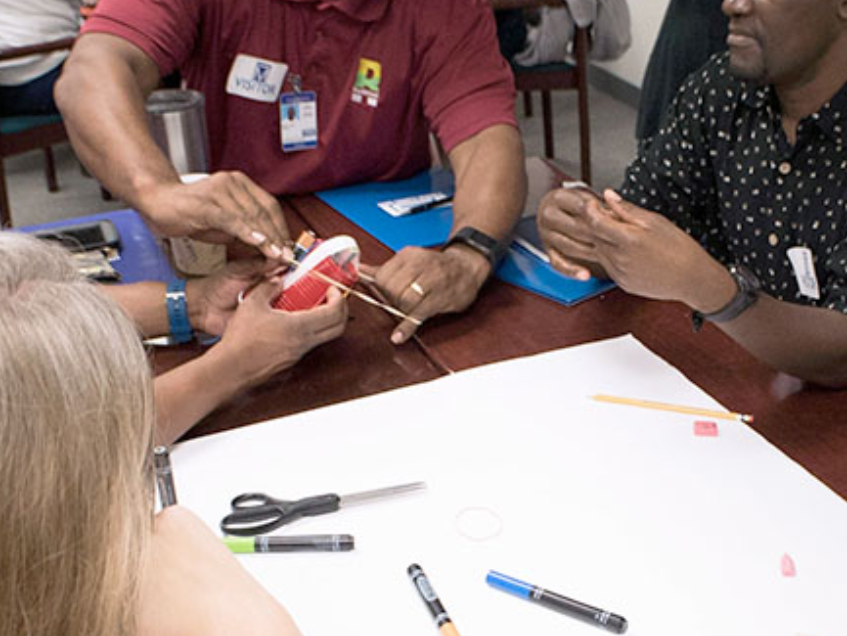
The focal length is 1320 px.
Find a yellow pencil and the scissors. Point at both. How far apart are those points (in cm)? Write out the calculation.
Yellow pencil: pixel (671, 406), depth ≈ 121.2 cm
Scissors: pixel (288, 511), depth ≈ 106.5 cm
Difference across the image ≈ 34.1 cm
Depth difference = 121.2 - 106.5 = 14.7 cm
Total distance = sqrt(difference across the image^2 + depth difference^2) = sqrt(34.1^2 + 14.7^2) = 37.1 cm
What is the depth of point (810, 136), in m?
1.423
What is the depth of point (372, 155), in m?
1.814
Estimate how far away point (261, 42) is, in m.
1.799
